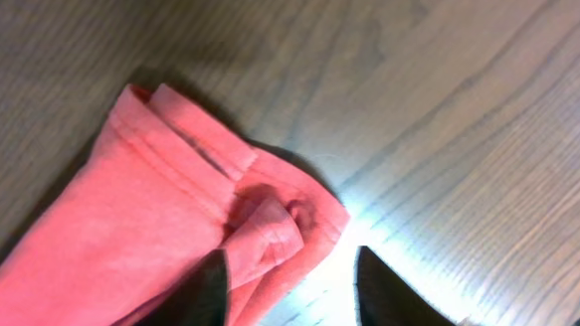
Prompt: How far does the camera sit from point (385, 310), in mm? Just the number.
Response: 68

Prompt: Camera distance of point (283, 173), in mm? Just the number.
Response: 189

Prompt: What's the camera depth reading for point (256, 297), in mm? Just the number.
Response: 199

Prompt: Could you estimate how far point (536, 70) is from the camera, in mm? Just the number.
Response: 203

